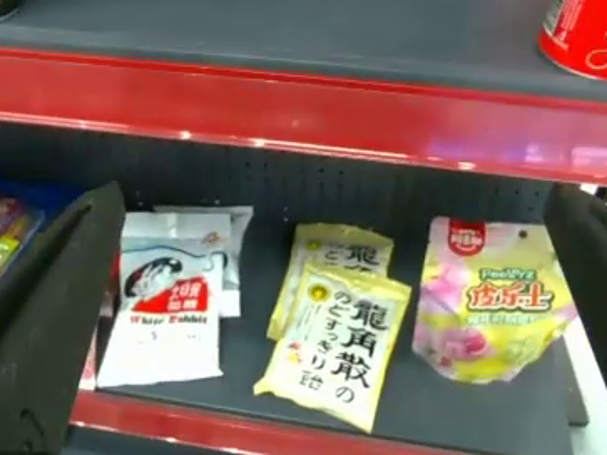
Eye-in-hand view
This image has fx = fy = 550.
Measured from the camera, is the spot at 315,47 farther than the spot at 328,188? no
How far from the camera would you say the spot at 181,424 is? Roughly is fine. 613 millimetres
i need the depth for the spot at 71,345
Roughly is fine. 96 millimetres
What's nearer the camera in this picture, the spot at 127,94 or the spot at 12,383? the spot at 12,383
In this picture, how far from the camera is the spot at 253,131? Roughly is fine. 293 millimetres
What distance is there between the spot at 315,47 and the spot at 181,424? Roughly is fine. 468 millimetres
